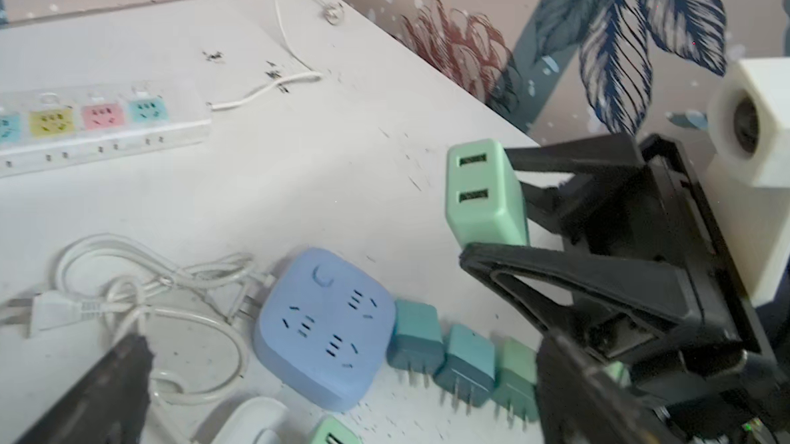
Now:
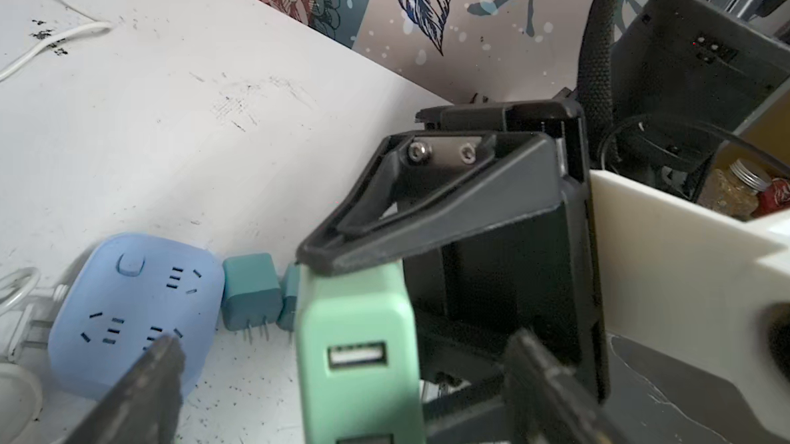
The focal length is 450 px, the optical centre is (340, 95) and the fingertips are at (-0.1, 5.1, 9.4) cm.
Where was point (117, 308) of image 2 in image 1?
[310, 308]
